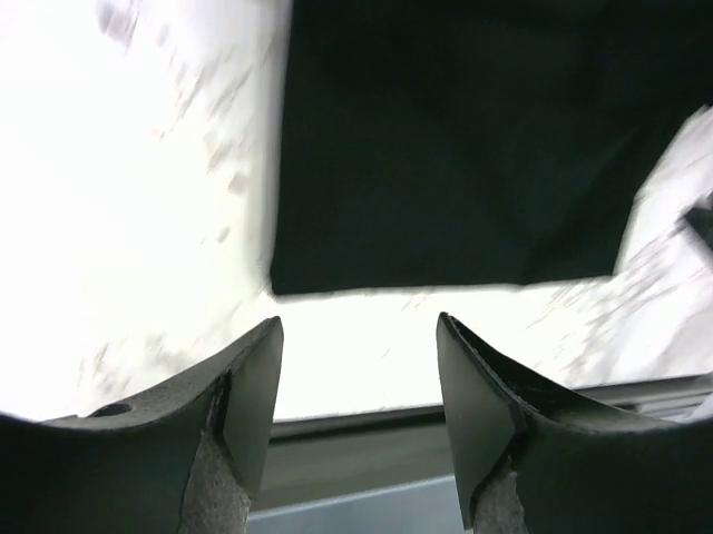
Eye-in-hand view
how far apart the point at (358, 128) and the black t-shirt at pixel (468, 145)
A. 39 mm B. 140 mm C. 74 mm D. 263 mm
C
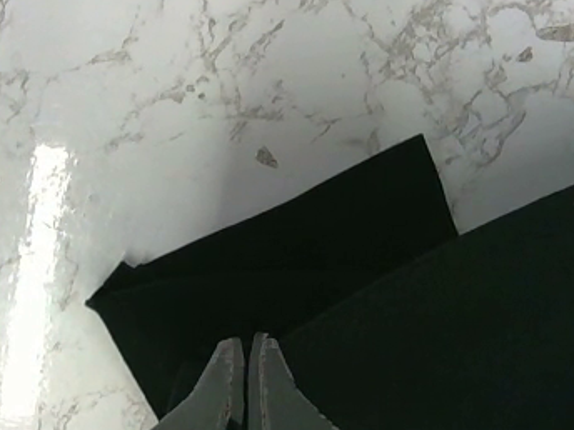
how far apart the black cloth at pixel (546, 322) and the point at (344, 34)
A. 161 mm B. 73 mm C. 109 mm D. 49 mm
A
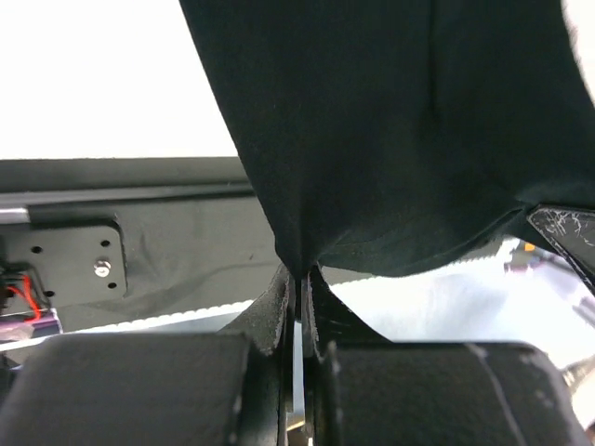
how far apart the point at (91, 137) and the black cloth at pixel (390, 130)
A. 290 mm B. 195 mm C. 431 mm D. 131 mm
B
